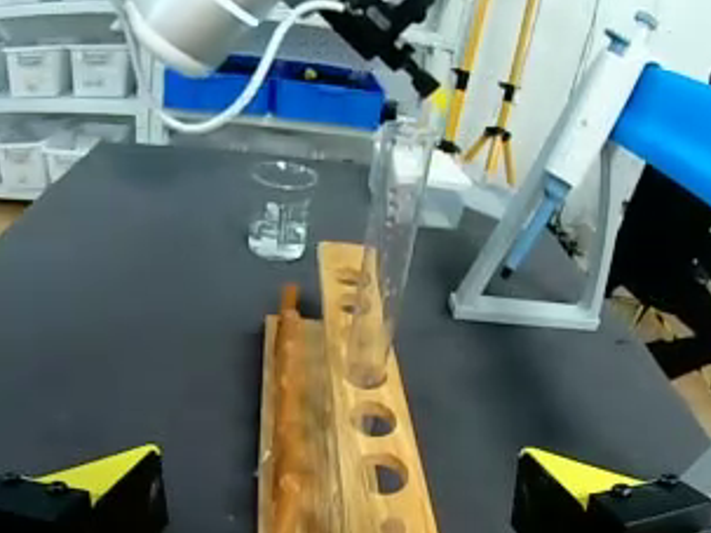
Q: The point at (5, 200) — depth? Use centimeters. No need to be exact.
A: 196 centimeters.
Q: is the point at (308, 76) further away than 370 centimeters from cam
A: no
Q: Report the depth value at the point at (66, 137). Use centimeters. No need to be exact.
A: Close to 186 centimeters.
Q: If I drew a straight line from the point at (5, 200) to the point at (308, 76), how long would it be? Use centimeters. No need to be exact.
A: About 157 centimeters apart.
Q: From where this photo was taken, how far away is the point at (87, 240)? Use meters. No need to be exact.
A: The depth is 0.46 meters.
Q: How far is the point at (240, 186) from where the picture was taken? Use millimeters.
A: I'd estimate 636 millimeters.
